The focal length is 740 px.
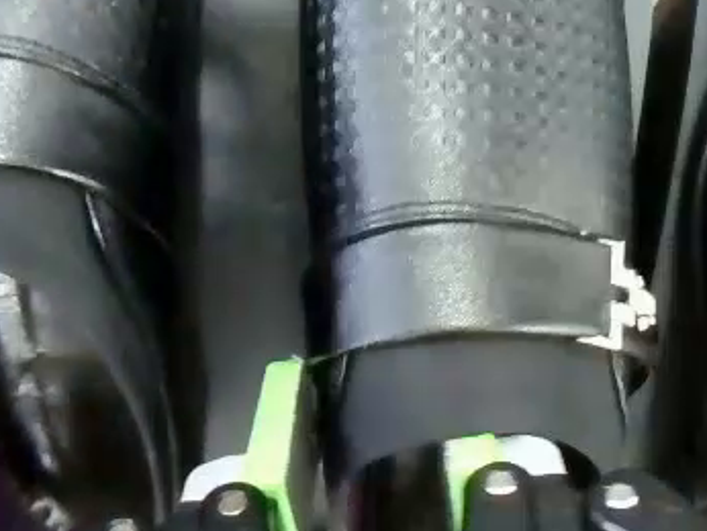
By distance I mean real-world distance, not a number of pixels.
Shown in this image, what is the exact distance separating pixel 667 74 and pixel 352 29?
0.506 feet

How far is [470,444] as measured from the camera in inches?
3.74

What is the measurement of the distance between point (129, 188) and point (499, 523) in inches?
3.65

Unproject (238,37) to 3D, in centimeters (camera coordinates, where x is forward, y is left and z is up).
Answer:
(19.8, 3.3, 6.3)

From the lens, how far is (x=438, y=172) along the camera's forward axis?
0.095 meters

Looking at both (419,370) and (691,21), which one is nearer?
(419,370)

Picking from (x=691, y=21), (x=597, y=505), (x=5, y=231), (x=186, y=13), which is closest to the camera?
(x=597, y=505)

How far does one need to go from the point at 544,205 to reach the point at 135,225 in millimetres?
79

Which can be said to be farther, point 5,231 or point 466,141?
point 5,231

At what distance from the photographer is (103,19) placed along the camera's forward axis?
134 millimetres

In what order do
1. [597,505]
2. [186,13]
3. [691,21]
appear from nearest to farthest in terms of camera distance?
[597,505] → [186,13] → [691,21]

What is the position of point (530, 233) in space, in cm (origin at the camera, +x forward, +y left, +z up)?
(9.5, -2.3, 0.4)

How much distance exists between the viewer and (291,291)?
0.222 m

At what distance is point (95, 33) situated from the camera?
0.435ft

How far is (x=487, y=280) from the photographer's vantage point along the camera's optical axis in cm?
9.3

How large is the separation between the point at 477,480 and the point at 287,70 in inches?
5.66

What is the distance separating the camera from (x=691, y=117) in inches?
8.17

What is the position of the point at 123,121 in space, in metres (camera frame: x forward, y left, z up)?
(0.136, 0.044, 0.027)

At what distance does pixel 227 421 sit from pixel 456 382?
0.157 metres

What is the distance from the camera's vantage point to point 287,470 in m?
0.099

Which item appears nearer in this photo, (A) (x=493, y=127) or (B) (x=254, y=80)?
(A) (x=493, y=127)

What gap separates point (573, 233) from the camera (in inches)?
3.86
